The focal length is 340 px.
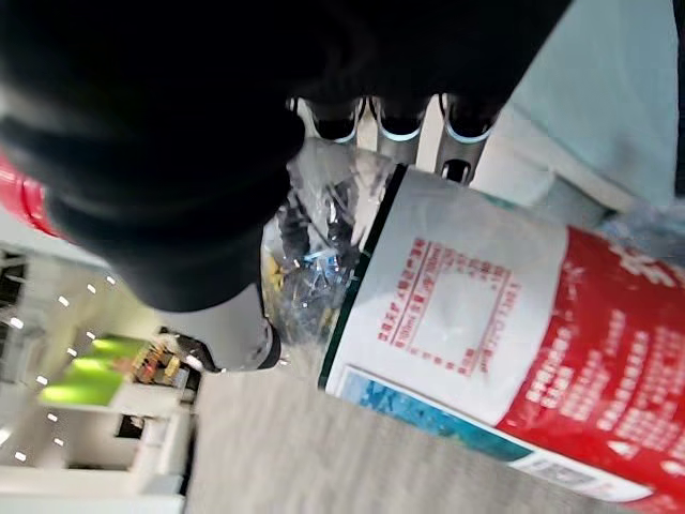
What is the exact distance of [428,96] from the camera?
7.5 cm

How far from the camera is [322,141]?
0.331 ft

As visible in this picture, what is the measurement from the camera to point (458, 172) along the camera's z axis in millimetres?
140

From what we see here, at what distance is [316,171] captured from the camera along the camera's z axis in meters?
0.098

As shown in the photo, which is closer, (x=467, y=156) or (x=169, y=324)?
(x=169, y=324)

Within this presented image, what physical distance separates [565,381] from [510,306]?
0.87 inches

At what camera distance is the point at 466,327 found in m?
0.083

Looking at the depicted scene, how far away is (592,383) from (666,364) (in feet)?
0.065

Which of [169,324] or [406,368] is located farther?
[406,368]

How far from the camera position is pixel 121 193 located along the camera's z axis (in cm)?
4.0

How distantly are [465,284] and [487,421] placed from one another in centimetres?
3.6

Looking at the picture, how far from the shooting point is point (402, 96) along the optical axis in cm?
7.2

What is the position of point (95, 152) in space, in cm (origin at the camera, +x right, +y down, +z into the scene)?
(-2.6, -1.3, 3.7)

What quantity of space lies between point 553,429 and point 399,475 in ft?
2.762

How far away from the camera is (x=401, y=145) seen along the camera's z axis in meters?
0.130

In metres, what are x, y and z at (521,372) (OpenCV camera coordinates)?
(0.046, 0.024, 0.081)

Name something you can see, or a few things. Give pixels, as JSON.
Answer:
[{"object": "red-and-white label", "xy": [504, 342]}]

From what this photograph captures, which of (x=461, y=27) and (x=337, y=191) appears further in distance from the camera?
(x=337, y=191)
